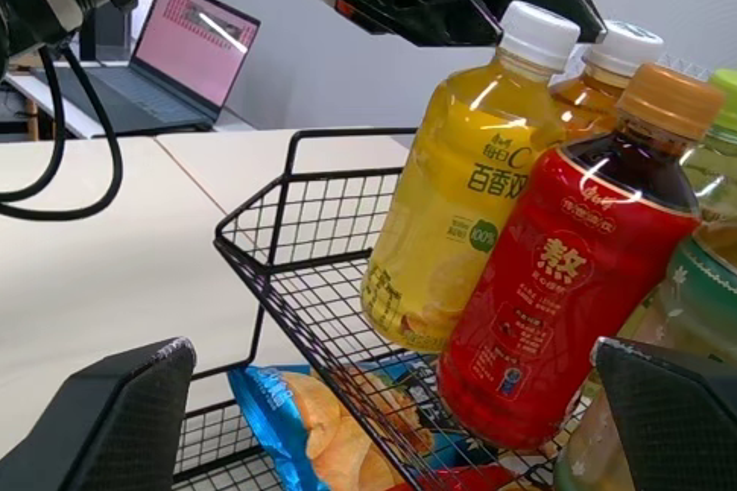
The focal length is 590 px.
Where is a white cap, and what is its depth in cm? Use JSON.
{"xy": [540, 37], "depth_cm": 19.9}
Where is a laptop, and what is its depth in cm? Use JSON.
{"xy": [175, 85], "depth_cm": 122.9}
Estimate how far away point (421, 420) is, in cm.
34.5
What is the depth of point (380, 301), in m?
0.268
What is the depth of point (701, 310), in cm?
16.0
